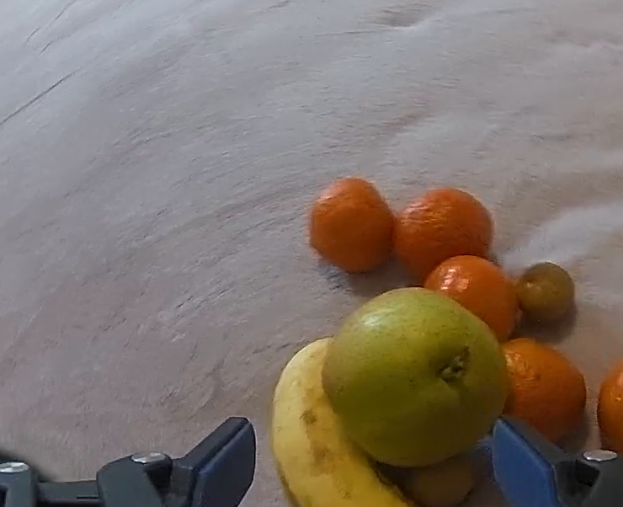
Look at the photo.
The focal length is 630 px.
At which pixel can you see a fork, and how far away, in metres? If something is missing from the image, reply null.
null

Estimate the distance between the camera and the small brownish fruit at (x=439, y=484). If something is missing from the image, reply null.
The small brownish fruit at (x=439, y=484) appears at a camera distance of 0.217 m.

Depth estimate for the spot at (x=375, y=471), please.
The camera sees the spot at (x=375, y=471) at a depth of 0.220 m.

